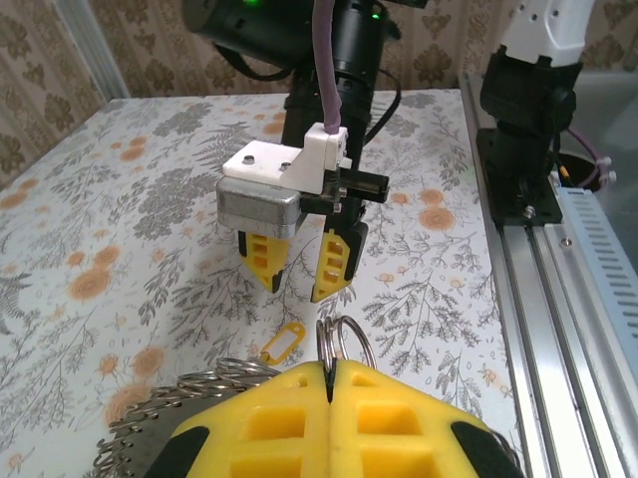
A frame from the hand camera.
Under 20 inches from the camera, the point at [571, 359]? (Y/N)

Y

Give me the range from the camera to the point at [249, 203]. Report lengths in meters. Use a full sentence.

The range from the camera to the point at [249, 203] is 0.187 meters.

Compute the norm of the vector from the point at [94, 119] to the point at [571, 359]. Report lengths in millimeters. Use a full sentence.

The vector from the point at [94, 119] to the point at [571, 359] has a length of 849 millimeters.

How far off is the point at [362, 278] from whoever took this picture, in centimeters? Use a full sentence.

Seen from the camera, the point at [362, 278] lies at a depth of 39.9 centimeters.

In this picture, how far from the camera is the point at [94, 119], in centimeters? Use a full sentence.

Along the camera's viewing axis, the point at [94, 119] is 75.0 centimeters out.

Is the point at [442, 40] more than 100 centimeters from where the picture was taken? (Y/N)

N

